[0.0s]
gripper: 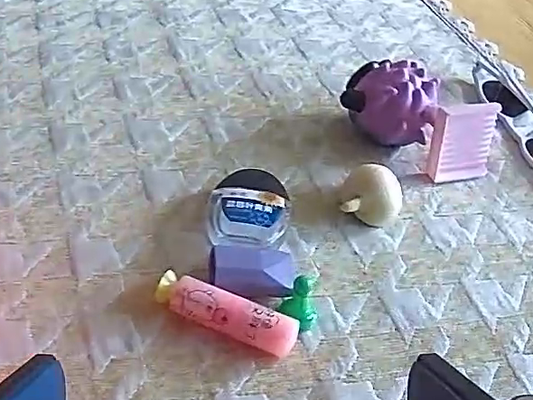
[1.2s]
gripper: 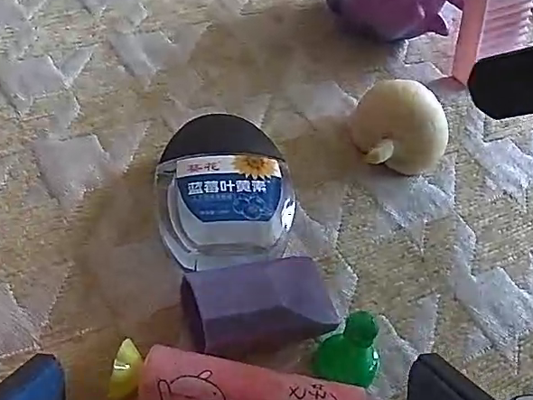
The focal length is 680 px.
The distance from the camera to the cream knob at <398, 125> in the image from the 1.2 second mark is 20.2 cm.
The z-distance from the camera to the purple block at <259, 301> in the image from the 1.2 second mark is 16.3 cm.
